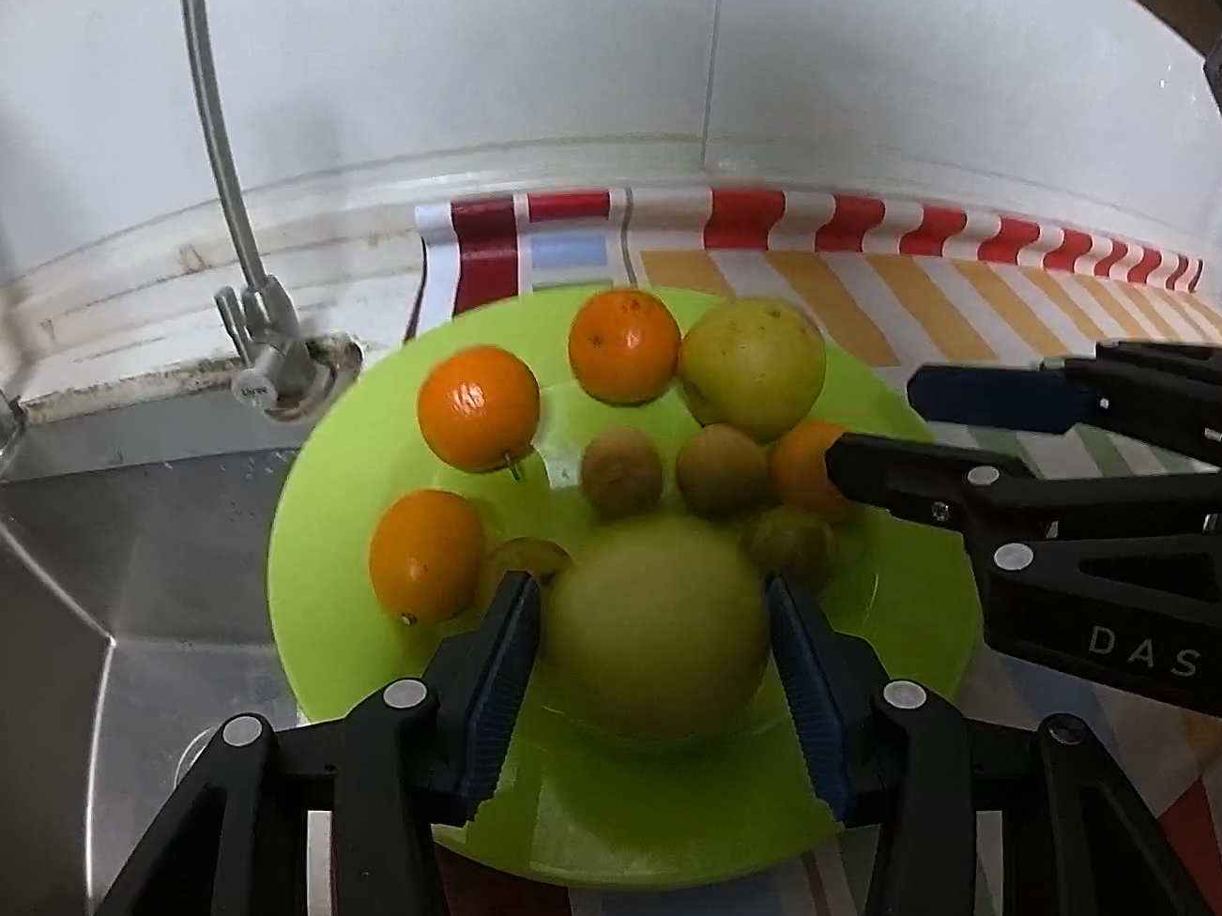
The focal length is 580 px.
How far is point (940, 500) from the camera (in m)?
0.114
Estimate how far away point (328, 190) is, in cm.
25.6
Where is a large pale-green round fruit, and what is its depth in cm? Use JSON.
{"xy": [657, 633], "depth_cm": 9.5}
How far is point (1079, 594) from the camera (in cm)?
6.7
